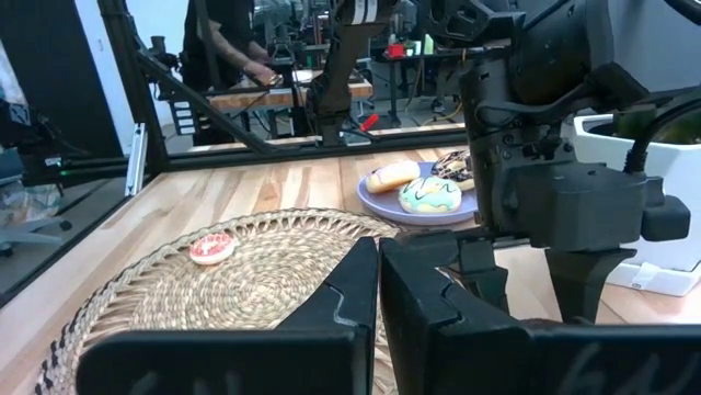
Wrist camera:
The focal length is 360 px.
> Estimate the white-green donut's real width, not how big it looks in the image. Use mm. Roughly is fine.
82 mm
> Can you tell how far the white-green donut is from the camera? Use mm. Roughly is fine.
473 mm
